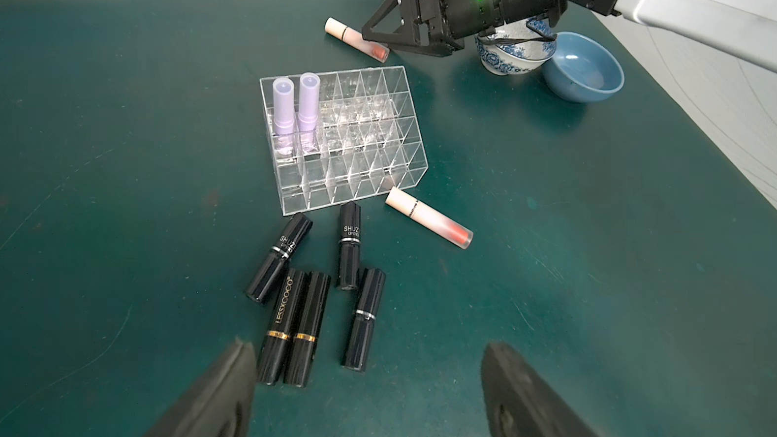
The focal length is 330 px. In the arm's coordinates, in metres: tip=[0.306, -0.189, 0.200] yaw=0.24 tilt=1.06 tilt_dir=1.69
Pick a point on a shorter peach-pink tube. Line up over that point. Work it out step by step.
Shorter peach-pink tube: pixel (336, 29)
Where the gripper would land: (317, 390)
Error right in the image ≈ -0.007 m (measured parallel to the ground, though from here the point appears right of the landing spot)
Error up in the image ≈ 0.380 m
Image right, in the arm's axes = (cos(yaw), sin(yaw)) = (cos(0.24), sin(0.24)) = (0.971, 0.238)
Image up, in the arm's axes = (-sin(yaw), cos(yaw)) = (-0.238, 0.971)
Move = error right · image right + error up · image up = -0.007 · (0.971, 0.238) + 0.380 · (-0.238, 0.971) = (-0.097, 0.367) m
Goal = tip + move = (0.306, -0.189) + (-0.097, 0.367) = (0.209, 0.178) m
Length of the move = √((-0.097)² + 0.367²) = 0.380 m
Lined up already (within 0.02 m)? 0.380 ≥ 0.02, so no
